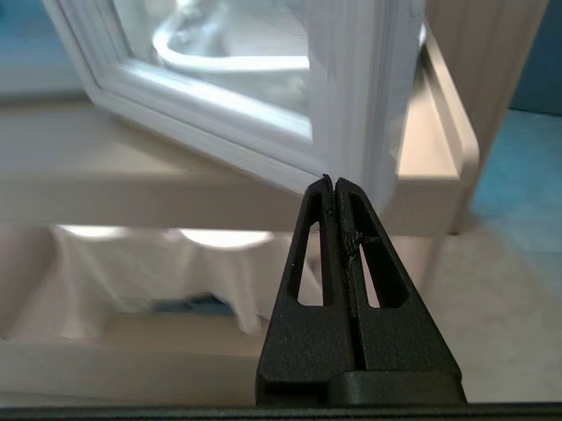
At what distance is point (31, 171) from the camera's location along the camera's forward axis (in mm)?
424

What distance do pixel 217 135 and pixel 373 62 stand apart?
0.614 ft

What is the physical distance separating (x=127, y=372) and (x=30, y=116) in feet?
2.05

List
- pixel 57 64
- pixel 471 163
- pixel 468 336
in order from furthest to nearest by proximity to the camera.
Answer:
pixel 468 336 > pixel 57 64 > pixel 471 163

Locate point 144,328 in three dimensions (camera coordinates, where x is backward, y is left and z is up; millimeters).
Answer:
(-824, 287, -250)

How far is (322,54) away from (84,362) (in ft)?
2.95

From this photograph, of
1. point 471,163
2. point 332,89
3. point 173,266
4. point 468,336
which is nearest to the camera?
point 332,89

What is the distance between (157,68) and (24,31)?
0.29 meters

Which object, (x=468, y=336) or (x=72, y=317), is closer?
(x=72, y=317)

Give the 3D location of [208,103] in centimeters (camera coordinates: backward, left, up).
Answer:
(-35.1, 6.6, 9.7)

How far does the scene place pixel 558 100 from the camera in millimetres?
1900

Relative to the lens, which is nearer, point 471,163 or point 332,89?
point 332,89

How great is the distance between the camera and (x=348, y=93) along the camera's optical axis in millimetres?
231

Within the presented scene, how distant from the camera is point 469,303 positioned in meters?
1.22

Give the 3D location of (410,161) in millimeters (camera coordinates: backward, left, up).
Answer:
(-382, -131, 50)

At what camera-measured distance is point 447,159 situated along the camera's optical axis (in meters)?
0.38

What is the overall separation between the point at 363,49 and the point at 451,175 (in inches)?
8.23

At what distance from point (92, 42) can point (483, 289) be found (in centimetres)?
129.0

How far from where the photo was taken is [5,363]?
92.0 centimetres

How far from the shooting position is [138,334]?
2.686 ft

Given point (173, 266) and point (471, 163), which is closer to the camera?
point (471, 163)

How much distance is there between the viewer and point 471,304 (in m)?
1.22

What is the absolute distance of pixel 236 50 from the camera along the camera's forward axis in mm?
443
